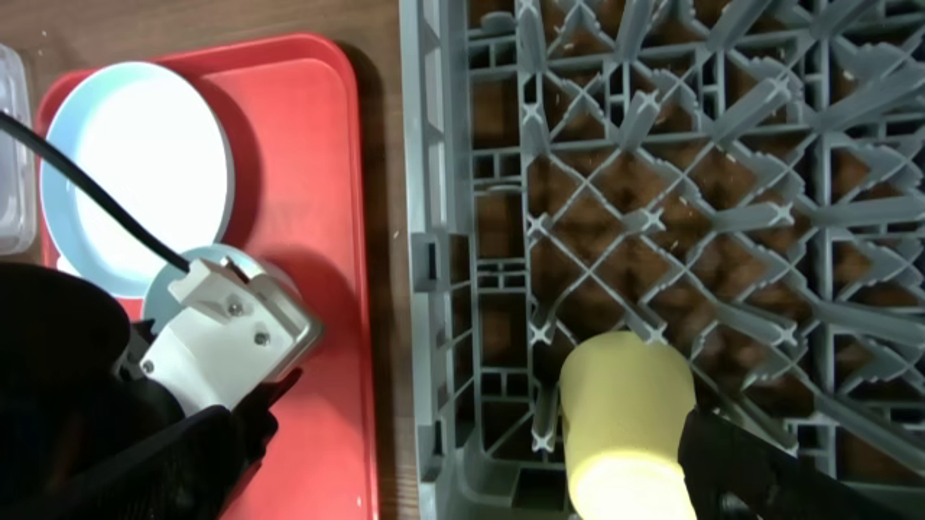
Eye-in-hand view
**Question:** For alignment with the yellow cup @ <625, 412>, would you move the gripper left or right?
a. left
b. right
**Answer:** b

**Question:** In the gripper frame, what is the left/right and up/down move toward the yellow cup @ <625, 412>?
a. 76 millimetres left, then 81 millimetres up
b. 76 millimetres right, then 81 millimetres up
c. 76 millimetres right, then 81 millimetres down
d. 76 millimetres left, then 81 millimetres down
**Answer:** c

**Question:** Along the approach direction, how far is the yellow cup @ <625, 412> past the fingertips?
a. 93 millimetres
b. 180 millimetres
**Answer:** a

